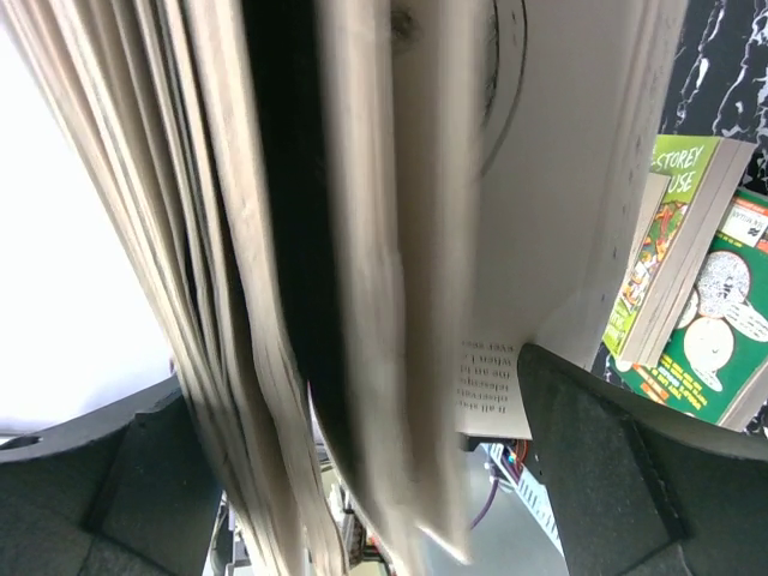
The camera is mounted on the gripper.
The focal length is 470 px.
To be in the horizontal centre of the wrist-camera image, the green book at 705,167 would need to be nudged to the left.
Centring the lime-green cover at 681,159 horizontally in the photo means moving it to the left.
